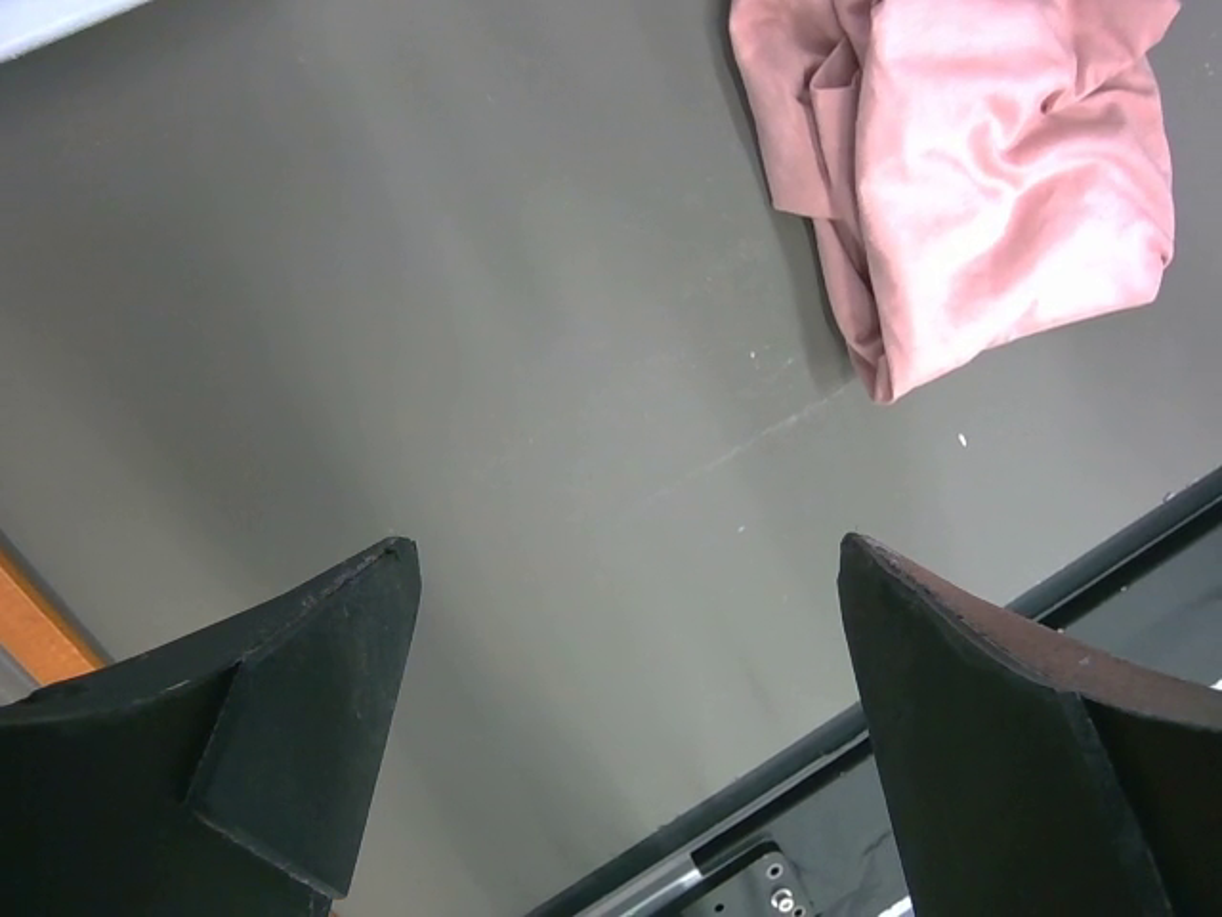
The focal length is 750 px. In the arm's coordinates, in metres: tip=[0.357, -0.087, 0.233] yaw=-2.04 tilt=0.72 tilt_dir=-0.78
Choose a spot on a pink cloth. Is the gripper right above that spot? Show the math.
Pink cloth: pixel (969, 148)
Where the gripper would land: (514, 417)
Error right in the picture ≈ 0.197 m
Error up in the picture ≈ 0.118 m
Picture right, in the arm's axes = (cos(yaw), sin(yaw)) = (cos(-2.04), sin(-2.04)) = (-0.452, -0.892)
Picture up, in the arm's axes = (-sin(yaw), cos(yaw)) = (0.892, -0.452)
Move = error right × picture right + error up × picture up = 0.197 × (-0.452, -0.892) + 0.118 × (0.892, -0.452) = (0.016, -0.229) m
Goal = tip + move = (0.357, -0.087) + (0.016, -0.229) = (0.373, -0.316) m
Distance to move = √(0.016² + (-0.229)²) = 0.230 m
Lined up (within 0.02 m)? 0.230 ≥ 0.02, so no
